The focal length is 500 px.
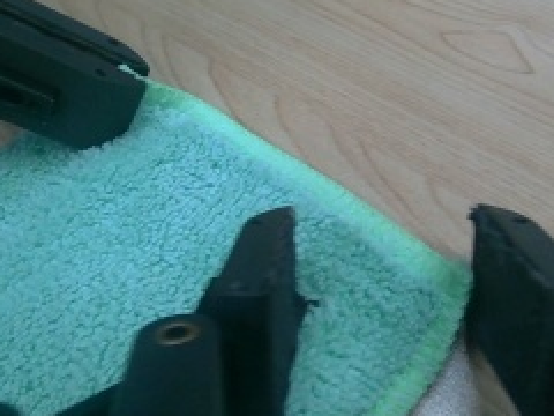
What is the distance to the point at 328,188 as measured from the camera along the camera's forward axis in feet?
0.364

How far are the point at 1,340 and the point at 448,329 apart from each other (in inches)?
3.32

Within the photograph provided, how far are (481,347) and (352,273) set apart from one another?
0.027 metres

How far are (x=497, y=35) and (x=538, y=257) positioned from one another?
0.335 feet

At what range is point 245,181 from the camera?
117mm

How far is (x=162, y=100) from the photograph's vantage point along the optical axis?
14.4 cm

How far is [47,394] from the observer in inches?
3.69

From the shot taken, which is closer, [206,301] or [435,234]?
[206,301]

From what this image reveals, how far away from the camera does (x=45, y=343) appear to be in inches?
3.93

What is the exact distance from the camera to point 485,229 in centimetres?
8.4

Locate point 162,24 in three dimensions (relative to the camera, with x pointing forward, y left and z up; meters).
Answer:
(0.182, 0.039, 0.064)

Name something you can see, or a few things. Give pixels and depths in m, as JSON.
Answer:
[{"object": "towel", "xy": [81, 255], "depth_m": 0.110}]

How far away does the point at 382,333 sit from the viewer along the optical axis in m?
0.088

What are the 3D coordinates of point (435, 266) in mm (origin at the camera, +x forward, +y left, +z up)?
(93, -30, -11)

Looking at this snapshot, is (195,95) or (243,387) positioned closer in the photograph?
(243,387)

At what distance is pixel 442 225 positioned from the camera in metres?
0.116

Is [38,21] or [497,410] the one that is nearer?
[497,410]
